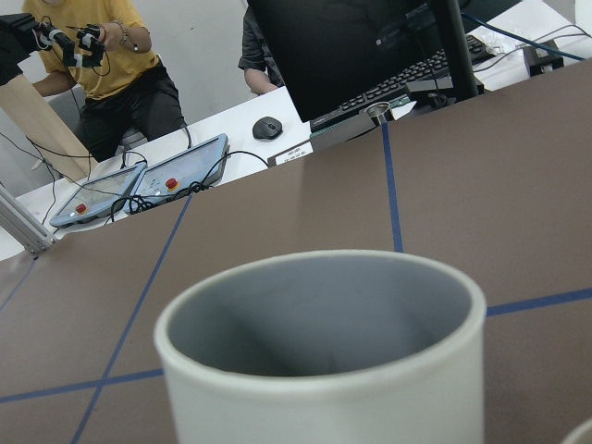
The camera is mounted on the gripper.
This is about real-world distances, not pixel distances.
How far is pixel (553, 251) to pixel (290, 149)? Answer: 0.576 metres.
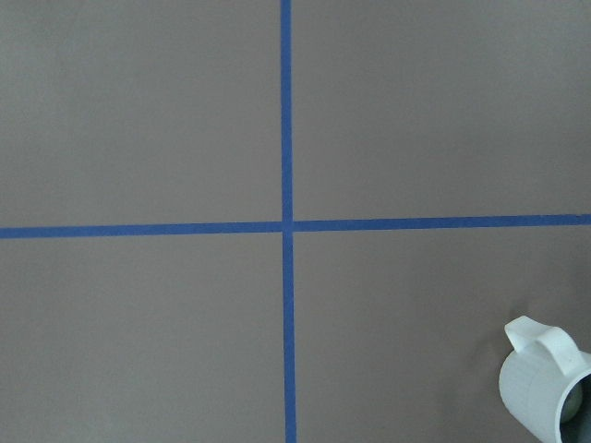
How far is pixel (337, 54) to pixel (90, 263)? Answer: 0.296 metres.
